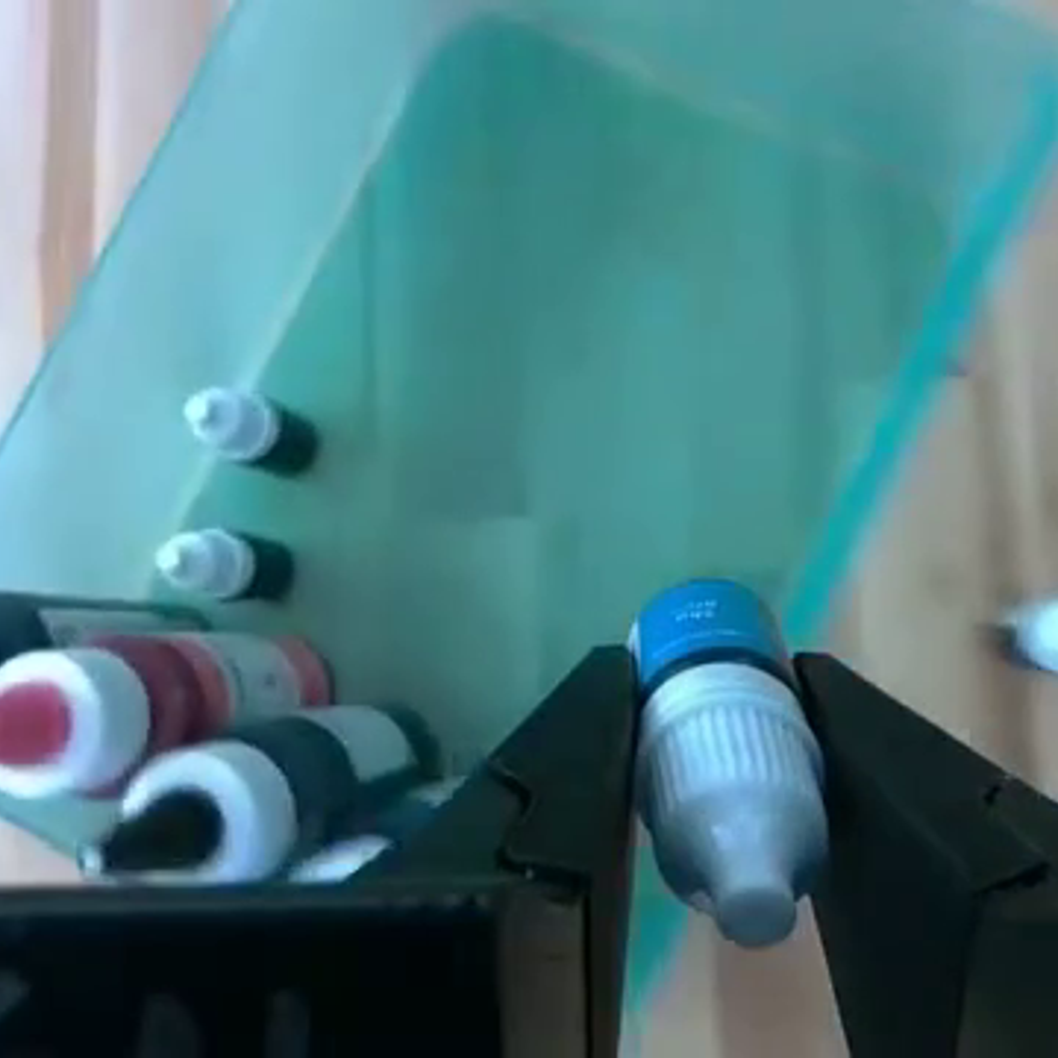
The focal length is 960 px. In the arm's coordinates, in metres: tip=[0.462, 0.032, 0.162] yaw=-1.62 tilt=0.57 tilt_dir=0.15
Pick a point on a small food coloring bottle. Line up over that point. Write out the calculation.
Small food coloring bottle: pixel (724, 794)
Going straight down, the gripper lands at: (735, 704)
Offset right in the picture: about 0.000 m
Offset up in the picture: about -0.008 m
Picture right, in the arm's axes = (cos(yaw), sin(yaw)) = (cos(-1.62), sin(-1.62)) = (-0.049, -0.999)
Picture up, in the arm's axes = (-sin(yaw), cos(yaw)) = (0.999, -0.049)
Move = offset right * picture right + offset up * picture up = 0.000 * (-0.049, -0.999) + (-0.008) * (0.999, -0.049) = (-0.008, 0.000) m
Target = tip + move = (0.462, 0.032) + (-0.008, 0.000) = (0.454, 0.032) m
Length of the move = sqrt((-0.008)^2 + 0.000^2) = 0.008 m
Already lined up (within 0.02 m)? 0.008 < 0.02, so yes
